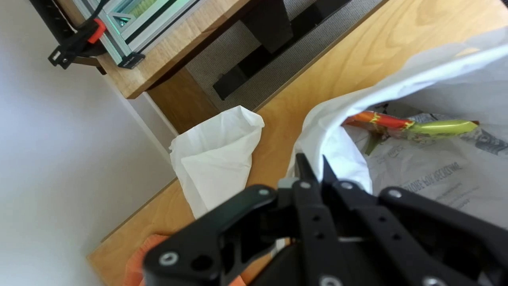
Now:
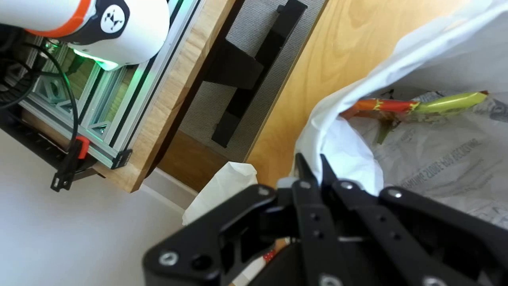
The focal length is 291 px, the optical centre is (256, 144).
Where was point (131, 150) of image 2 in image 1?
[144, 56]
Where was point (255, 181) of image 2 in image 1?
[259, 134]
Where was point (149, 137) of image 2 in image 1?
[168, 50]
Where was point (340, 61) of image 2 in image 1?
[388, 51]
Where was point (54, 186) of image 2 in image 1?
[53, 59]
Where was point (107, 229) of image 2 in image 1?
[81, 129]
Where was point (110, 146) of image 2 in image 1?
[126, 42]
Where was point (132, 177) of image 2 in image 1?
[134, 83]
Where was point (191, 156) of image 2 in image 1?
[185, 96]
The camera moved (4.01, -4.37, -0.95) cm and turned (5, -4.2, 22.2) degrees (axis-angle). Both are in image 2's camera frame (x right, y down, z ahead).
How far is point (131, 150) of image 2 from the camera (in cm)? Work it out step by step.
In image 1: (144, 56)
Lens distortion: small
With the camera's turn undone = (144, 56) rotated by (-5, 4.2, -22.2) degrees = (150, 127)
Shift in y = 127 - 150 = -23 px
Pixels from centre = 127 - 144 = -17 px
Depth = (focal length · move down - pixels from centre · move ahead) / shift = (291 · (-4.37) - (-17) · (-0.95)) / (-23) = (-1271.67 - 16.15) / (-23) = -1287.82 / (-23) = 56.0 cm
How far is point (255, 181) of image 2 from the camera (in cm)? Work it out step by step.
In image 1: (259, 134)
Lens distortion: small
With the camera's turn undone = (259, 134) rotated by (-5, 4.2, -22.2) degrees = (281, 154)
Shift in y = 154 - 181 = -27 px
Pixels from centre = 154 - 144 = 10 px
Depth = (focal length · move down - pixels from centre · move ahead) / shift = (291 · (-4.37) - 10 · (-0.95)) / (-27) = (-1271.67 - (-9.5)) / (-27) = -1262.17 / (-27) = 46.7 cm
